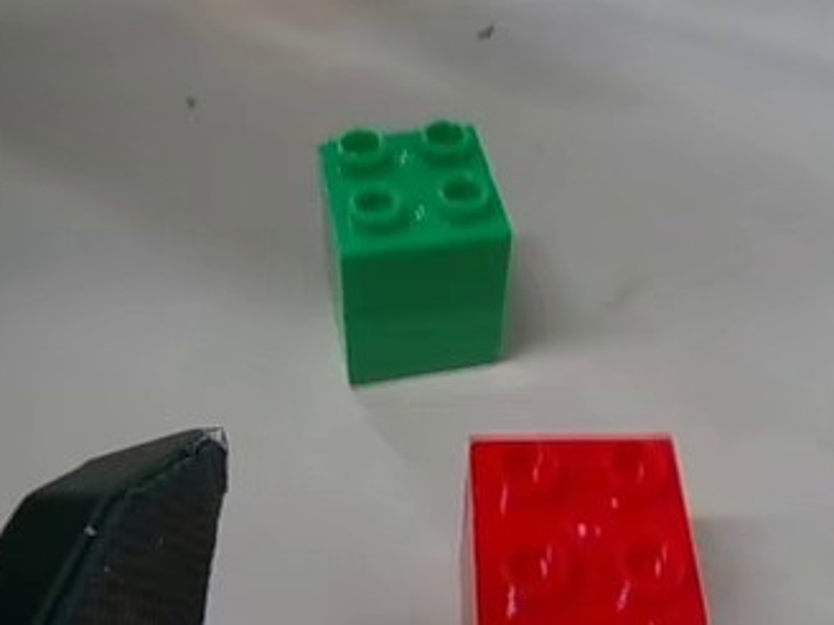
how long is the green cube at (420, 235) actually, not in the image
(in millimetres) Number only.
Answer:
44
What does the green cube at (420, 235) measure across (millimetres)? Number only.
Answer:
30
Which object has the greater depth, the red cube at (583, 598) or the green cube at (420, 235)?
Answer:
green cube
